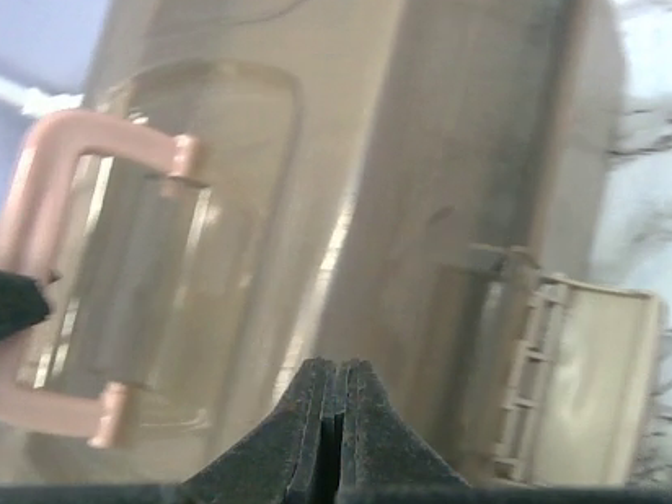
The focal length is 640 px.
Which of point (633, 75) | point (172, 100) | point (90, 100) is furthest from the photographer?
point (633, 75)

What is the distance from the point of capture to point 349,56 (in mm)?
219

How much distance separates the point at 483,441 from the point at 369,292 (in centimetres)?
8.1

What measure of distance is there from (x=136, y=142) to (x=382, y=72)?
9.7 cm

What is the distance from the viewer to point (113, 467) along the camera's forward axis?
240mm

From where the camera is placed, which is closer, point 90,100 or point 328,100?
point 328,100

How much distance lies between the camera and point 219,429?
20.9 cm

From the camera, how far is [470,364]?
0.241 meters

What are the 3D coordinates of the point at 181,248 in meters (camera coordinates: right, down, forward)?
(-0.057, -0.001, 0.242)

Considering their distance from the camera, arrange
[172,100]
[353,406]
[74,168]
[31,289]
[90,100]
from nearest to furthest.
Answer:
[353,406]
[31,289]
[74,168]
[172,100]
[90,100]

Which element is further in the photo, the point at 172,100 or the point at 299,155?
the point at 172,100

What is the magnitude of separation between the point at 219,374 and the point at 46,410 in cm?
6.9

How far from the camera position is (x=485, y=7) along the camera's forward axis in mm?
251

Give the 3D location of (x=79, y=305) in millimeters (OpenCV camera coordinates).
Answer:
(-105, 22, 267)

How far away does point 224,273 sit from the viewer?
225 millimetres

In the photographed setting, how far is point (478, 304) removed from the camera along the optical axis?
244 mm

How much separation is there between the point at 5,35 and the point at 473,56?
0.589m

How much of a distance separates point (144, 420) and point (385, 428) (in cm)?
16.1

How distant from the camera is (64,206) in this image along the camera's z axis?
0.227 metres

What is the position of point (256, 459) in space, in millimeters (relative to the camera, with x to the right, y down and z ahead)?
(-11, 28, 87)

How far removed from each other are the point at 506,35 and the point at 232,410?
0.591ft

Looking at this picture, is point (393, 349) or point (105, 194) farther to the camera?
point (105, 194)

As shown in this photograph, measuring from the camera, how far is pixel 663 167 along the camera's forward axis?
0.346 meters
